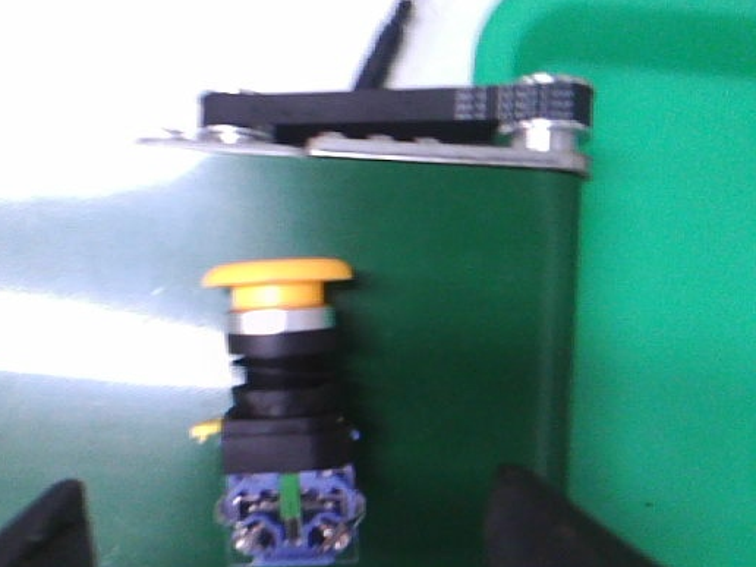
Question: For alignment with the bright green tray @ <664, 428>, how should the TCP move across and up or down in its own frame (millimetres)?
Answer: Move 135 millimetres to the right and 56 millimetres down.

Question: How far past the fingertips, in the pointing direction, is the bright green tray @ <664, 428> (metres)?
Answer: 0.140 metres along the approach axis.

